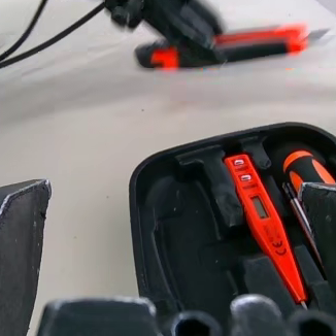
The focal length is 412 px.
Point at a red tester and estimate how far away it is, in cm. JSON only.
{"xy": [263, 225], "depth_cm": 23.1}
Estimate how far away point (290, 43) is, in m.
0.332
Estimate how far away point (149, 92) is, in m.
0.365
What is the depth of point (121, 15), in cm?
30.7
